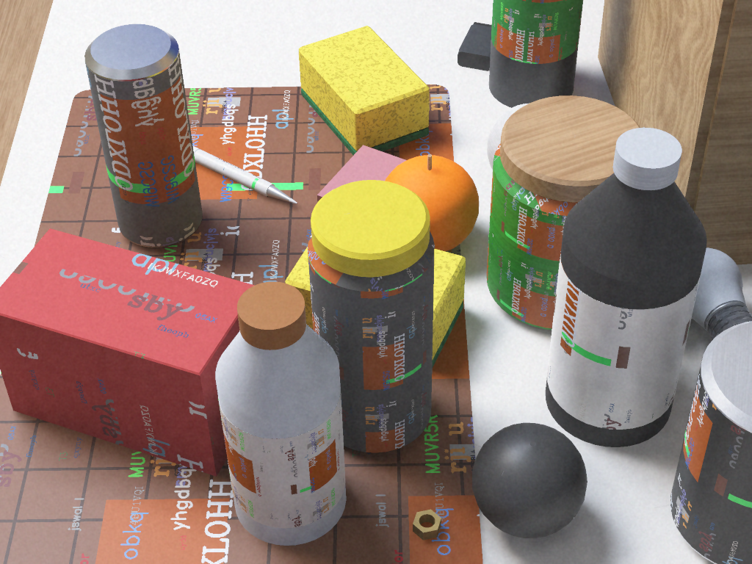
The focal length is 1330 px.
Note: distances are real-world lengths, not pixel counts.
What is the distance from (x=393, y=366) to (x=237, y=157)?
28.2cm

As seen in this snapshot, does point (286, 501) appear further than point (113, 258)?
No

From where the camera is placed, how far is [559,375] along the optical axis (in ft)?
2.294

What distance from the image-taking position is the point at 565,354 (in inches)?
26.93

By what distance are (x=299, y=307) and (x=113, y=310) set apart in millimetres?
132

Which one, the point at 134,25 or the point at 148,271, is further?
the point at 134,25

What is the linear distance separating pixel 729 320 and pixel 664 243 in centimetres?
13.3

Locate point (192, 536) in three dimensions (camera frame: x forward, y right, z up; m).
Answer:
(0.672, -0.093, -0.129)

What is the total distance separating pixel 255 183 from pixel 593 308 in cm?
28.9

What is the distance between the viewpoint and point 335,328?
0.643 meters

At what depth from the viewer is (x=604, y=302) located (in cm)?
64.0

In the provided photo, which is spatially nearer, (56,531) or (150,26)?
(56,531)

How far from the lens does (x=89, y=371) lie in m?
0.677

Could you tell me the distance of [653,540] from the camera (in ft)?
2.191

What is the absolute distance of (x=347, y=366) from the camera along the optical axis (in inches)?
25.91

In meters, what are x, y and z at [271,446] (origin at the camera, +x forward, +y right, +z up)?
(0.612, -0.048, -0.076)

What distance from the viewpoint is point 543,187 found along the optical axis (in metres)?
0.700

